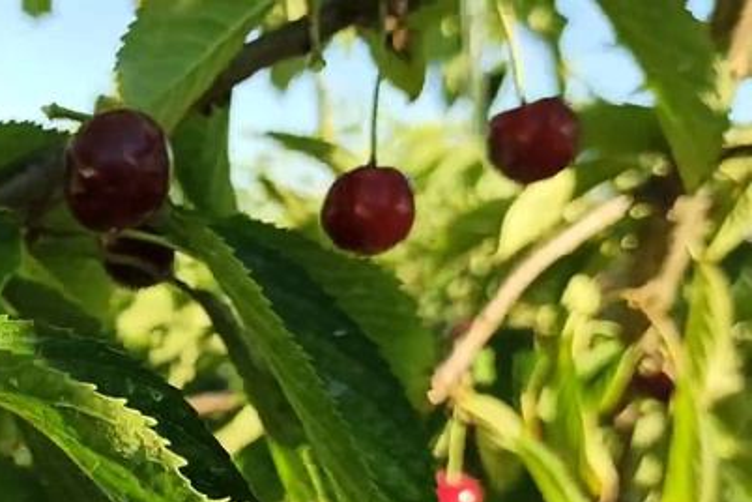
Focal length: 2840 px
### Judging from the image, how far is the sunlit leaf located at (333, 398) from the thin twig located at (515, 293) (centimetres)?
about 26.2 cm

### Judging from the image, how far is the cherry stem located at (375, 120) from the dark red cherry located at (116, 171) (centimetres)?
about 15.1 cm

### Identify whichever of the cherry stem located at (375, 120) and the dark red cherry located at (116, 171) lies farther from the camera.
the cherry stem

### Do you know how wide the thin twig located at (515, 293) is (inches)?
about 0.2 in

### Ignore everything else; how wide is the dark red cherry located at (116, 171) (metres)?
about 0.017 m

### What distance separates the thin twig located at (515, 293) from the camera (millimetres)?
about 676 mm

